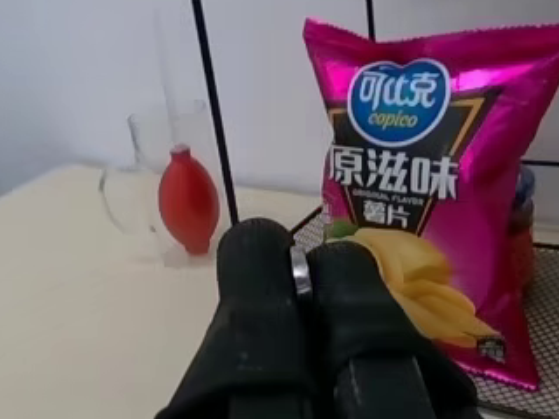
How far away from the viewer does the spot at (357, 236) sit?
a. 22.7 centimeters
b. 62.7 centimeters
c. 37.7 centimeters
c.
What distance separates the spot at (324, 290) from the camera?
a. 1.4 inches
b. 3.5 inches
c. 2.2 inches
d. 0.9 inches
b.
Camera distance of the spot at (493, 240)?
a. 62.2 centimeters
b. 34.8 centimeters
b.
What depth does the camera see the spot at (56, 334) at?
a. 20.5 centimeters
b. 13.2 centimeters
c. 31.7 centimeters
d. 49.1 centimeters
d.
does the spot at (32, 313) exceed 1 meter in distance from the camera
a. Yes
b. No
b.
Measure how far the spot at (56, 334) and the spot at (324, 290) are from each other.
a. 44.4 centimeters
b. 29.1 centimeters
a.
